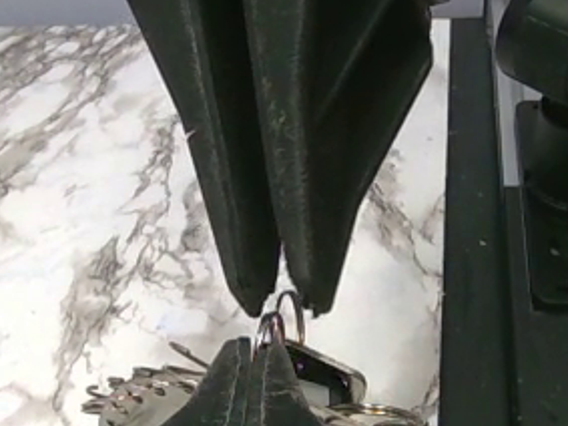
Say the depth of the spot at column 231, row 364. Report lengths in cm. Number only.
Answer: 12.9
In this picture, how far from the camera is the spot at column 498, row 171? Report lengths in cm. Number only.
Answer: 52.0
Find the depth of the spot at column 11, row 197. Report lengths in cm. Number only.
Answer: 55.2
Depth comparison between the spot at column 324, row 248 and the spot at column 91, row 83: which is farther?
Answer: spot at column 91, row 83
Distance of the spot at column 388, row 266 from the lens? Report lengths in cm. Number only.
Answer: 46.2
What's the range from the camera to the spot at column 133, row 7? Report lengths in cm. Number only.
Answer: 16.6
Tell me the distance between the spot at column 388, row 266 and the spot at column 324, row 248. Report lengths in cm. Number only.
Answer: 31.1
